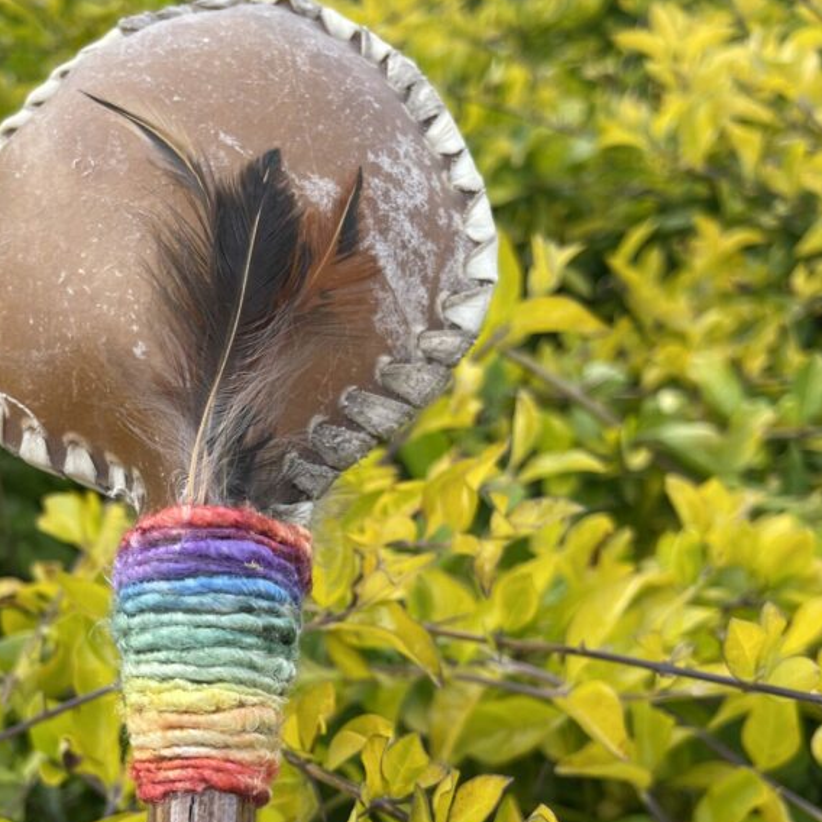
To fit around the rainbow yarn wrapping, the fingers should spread 35 millimeters.
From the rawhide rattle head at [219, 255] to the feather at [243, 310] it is 12 millimeters.
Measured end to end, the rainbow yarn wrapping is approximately 54 millimeters.
